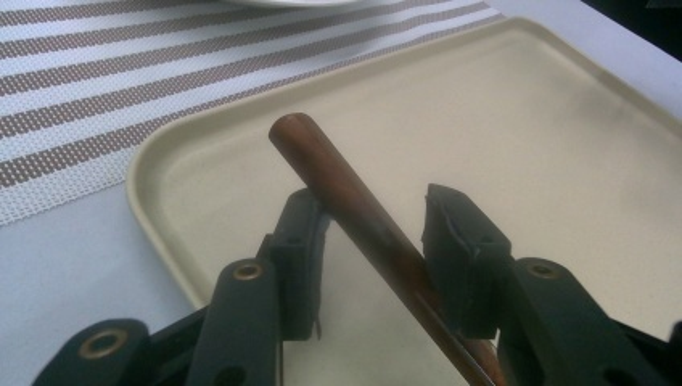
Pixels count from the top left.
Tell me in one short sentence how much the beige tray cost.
I can't tell the tray's price from the photo.
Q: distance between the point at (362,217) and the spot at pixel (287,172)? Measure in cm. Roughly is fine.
8 cm
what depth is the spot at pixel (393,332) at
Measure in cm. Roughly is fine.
13 cm
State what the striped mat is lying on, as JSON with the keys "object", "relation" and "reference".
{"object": "striped mat", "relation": "on", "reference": "white surface"}
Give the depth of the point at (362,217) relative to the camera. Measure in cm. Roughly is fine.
9 cm
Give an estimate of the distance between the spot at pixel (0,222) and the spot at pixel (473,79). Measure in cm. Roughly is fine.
27 cm
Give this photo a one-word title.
Grasping
